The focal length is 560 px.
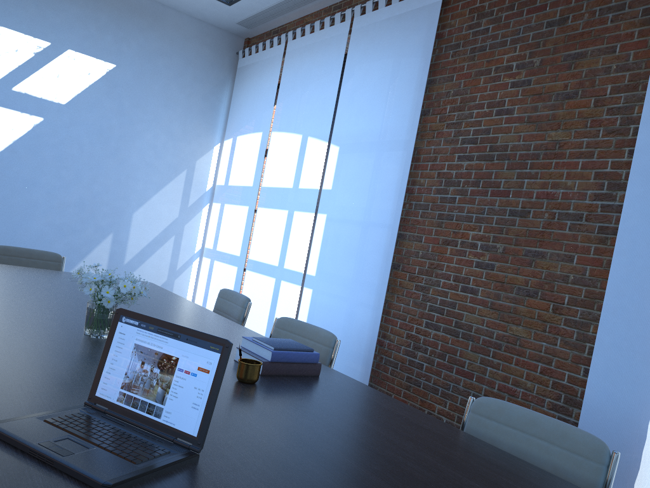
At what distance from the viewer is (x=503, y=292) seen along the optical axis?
153 inches

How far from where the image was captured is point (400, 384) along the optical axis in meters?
4.56

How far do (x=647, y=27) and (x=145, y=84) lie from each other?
5695 millimetres

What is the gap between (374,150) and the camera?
5100 millimetres

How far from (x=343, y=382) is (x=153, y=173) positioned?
5.71m

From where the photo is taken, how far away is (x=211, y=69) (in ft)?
24.8

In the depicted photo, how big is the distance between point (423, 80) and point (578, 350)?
2.54m

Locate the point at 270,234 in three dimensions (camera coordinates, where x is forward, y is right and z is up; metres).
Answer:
(6.37, -0.61, 0.36)

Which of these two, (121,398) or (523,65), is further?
(523,65)

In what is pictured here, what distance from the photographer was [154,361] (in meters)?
1.42

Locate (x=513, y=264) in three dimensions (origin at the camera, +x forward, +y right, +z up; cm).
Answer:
(385, 129, 1)

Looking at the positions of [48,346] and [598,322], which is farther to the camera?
[598,322]

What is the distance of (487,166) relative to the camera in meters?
4.15

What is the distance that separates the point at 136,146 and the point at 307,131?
246 cm

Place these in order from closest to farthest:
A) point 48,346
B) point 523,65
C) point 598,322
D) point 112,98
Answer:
point 48,346 → point 598,322 → point 523,65 → point 112,98

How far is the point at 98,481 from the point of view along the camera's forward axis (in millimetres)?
1082

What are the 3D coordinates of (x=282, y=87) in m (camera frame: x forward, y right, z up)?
(6.61, -0.50, 2.10)

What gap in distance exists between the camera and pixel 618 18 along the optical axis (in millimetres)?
3488

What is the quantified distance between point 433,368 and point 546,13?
8.75ft

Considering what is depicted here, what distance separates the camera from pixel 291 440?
1558 millimetres

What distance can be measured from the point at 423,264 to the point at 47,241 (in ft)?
15.2

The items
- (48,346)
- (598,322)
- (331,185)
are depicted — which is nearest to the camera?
(48,346)

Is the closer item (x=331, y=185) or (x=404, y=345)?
(x=404, y=345)
